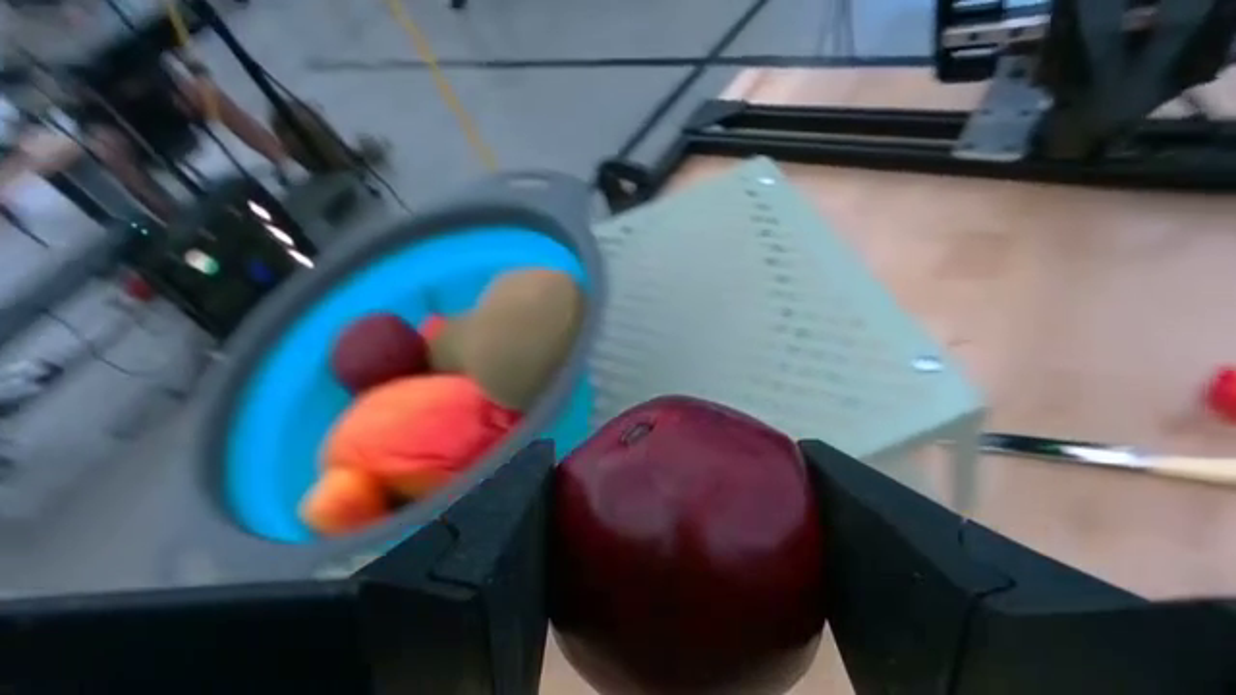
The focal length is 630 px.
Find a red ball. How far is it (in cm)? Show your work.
Location: (379, 354)
Edge pixels: (331, 364), (421, 335)
Size in pixels = sqrt((421 - 331)^2 + (364 - 335)^2) = 95 px
Physical size ≈ 4.5 cm
Distance = focal length * physical size / size in pixels = 630 * 4.5 / 95 = 29.8 cm
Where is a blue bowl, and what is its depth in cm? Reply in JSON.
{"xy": [439, 271], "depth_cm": 34.3}
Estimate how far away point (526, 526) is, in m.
0.076
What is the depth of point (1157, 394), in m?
0.384
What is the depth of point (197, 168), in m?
2.634
